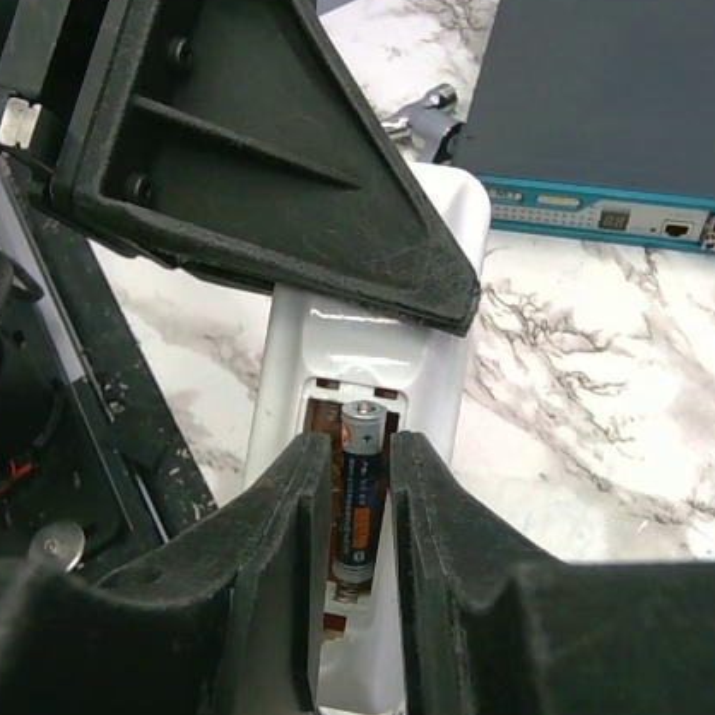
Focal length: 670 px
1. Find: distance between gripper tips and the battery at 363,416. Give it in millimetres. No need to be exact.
approx. 9 mm
